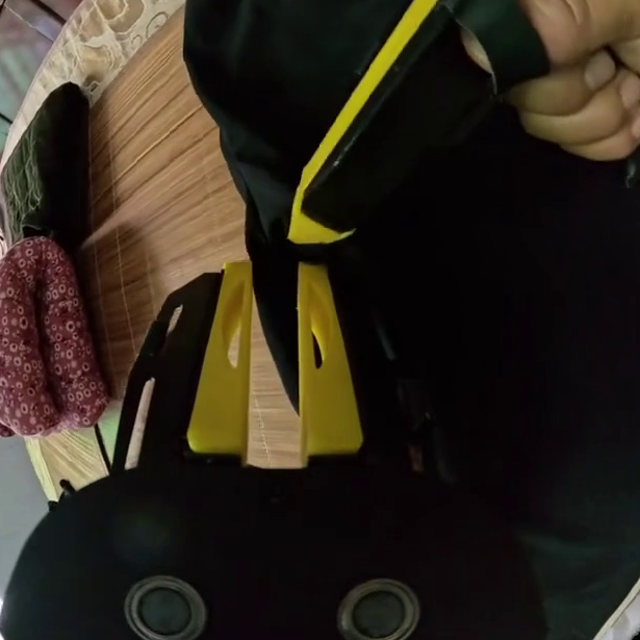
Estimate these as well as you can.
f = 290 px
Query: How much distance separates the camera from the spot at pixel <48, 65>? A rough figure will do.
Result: 34 cm or so.
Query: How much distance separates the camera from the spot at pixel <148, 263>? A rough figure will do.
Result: 38 cm or so.
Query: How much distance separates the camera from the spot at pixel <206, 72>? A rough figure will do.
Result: 25 cm or so.
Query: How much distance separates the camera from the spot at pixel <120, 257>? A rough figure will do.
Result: 41 cm or so.
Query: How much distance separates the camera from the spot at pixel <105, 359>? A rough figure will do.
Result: 47 cm or so.
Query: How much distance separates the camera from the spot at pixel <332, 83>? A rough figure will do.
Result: 23 cm or so.
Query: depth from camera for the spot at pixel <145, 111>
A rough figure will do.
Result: It's roughly 35 cm from the lens.
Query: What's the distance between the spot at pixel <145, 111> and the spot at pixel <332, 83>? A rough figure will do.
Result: Around 35 cm.
